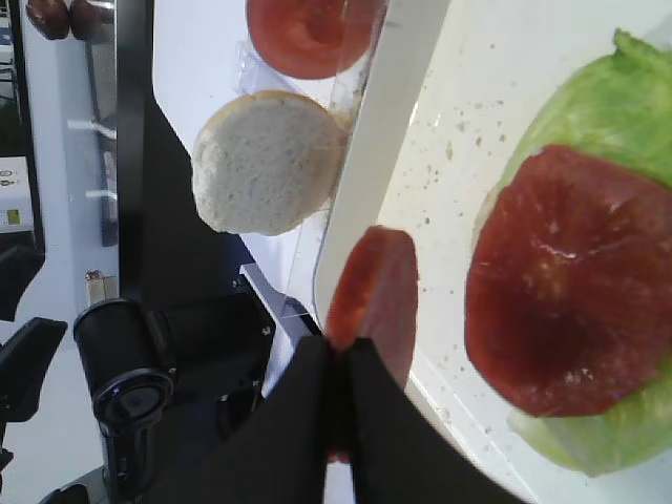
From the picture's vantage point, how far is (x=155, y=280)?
85.6 cm

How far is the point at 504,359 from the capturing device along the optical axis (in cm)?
16.2

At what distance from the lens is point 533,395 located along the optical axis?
0.156 meters

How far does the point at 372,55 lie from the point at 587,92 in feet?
0.337

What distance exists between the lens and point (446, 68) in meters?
0.216

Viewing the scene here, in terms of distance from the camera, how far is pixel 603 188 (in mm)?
135

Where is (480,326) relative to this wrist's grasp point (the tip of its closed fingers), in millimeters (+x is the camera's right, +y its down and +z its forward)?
(47, 4, 47)

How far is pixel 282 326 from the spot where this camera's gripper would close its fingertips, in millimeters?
343

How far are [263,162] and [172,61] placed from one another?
0.372 meters

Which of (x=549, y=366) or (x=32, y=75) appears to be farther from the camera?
(x=32, y=75)

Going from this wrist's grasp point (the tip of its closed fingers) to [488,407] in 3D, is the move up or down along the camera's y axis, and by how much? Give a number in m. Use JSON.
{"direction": "down", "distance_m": 0.047}

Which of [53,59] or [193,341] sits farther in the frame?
[53,59]

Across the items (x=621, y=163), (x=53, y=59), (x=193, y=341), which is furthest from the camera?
(x=53, y=59)

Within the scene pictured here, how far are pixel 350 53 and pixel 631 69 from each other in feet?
0.430

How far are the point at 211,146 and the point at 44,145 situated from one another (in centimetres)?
154.6

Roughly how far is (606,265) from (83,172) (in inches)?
68.73

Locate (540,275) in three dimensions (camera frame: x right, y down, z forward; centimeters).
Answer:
(5.9, 1.2, 15.1)

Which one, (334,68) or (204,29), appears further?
(204,29)

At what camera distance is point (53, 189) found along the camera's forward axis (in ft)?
5.354

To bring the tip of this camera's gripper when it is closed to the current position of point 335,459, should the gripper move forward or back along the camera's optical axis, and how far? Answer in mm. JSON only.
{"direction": "back", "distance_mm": 18}

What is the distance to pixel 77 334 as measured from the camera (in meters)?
0.450

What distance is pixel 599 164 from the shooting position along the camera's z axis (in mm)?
137

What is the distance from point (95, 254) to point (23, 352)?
163.4 cm

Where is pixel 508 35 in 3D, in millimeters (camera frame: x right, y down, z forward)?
(62, -73, 188)

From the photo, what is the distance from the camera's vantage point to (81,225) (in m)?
1.738

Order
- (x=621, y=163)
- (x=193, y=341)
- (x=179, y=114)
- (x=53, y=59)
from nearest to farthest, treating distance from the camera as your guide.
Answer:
(x=621, y=163) → (x=193, y=341) → (x=179, y=114) → (x=53, y=59)

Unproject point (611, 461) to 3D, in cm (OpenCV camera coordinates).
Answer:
(7.9, 6.5, 15.0)
